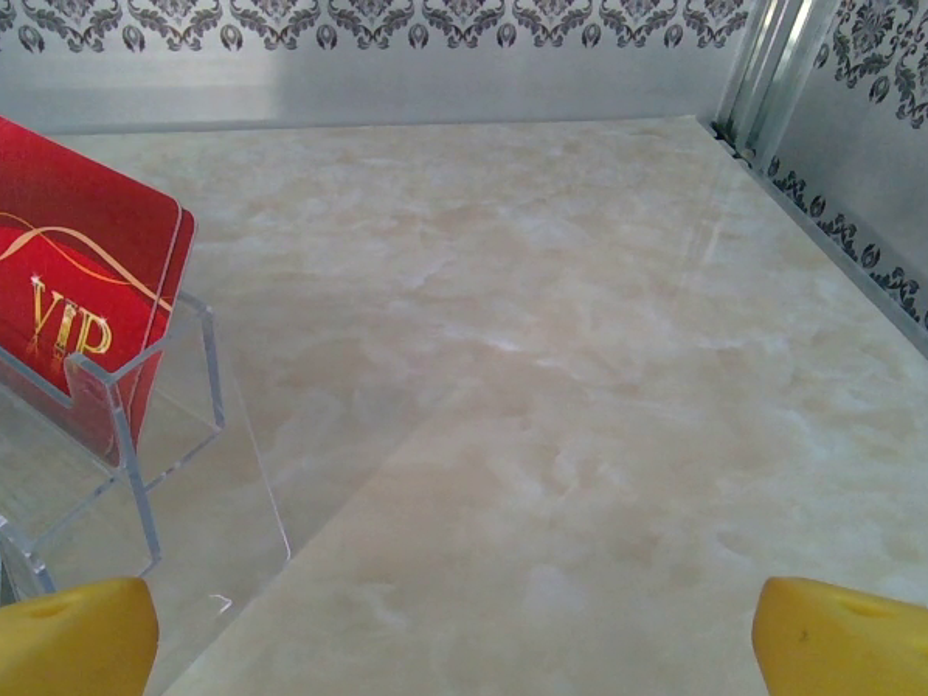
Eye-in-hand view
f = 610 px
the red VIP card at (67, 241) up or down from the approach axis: up
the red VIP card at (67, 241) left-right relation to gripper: left
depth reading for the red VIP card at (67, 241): 128 mm
